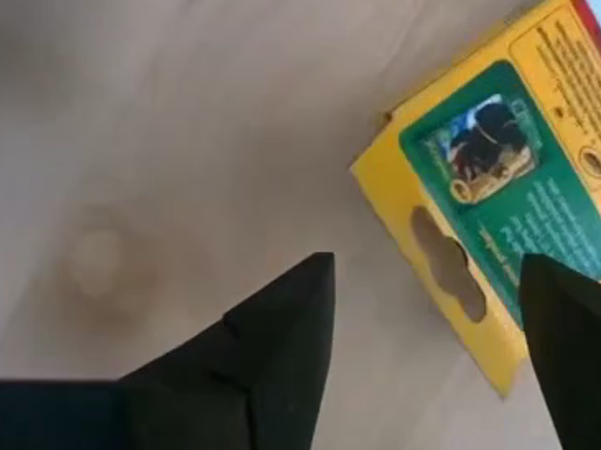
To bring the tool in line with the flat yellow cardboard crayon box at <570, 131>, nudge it right.
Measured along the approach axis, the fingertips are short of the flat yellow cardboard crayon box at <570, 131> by 29mm.
